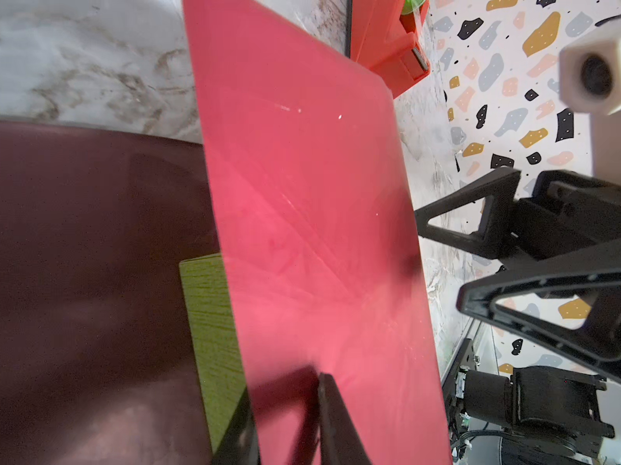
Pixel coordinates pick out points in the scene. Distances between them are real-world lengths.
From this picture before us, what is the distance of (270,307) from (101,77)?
0.13 metres

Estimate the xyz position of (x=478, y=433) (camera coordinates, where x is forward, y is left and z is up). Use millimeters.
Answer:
(408, -260, -291)

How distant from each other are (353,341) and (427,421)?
88 millimetres

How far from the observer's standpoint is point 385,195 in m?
0.14

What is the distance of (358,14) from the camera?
0.941 feet

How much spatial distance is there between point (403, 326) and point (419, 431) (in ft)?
0.18

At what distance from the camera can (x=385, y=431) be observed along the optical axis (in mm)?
116

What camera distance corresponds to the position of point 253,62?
8.0cm

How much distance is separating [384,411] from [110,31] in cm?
21.1

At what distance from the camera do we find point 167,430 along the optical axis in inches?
4.63

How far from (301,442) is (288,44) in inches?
4.81

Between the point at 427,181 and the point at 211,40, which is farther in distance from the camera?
the point at 427,181

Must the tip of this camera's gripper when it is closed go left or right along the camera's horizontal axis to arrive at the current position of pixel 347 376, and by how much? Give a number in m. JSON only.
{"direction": "right", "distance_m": 0.021}

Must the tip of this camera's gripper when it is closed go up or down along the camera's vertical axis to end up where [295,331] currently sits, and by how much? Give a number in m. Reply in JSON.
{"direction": "up", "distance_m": 0.025}

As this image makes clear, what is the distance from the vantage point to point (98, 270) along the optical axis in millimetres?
107

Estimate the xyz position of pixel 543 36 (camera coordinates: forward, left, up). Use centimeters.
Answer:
(53.4, -43.0, 34.0)

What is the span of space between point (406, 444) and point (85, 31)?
23.8 cm

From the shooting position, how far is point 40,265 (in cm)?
9.4

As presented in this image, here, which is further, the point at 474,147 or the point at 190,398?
the point at 474,147

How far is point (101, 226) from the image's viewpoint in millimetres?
110

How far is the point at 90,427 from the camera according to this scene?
9.8 cm

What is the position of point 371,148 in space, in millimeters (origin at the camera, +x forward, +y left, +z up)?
(132, -29, 38)

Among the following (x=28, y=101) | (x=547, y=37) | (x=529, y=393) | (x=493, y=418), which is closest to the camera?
(x=28, y=101)

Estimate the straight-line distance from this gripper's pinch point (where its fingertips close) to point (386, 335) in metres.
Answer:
0.06

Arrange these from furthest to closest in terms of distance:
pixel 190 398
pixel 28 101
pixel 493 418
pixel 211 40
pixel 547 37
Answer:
pixel 547 37 > pixel 493 418 > pixel 190 398 > pixel 28 101 > pixel 211 40

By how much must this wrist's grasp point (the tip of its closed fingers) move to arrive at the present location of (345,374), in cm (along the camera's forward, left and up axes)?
(0.9, -2.0, 0.3)
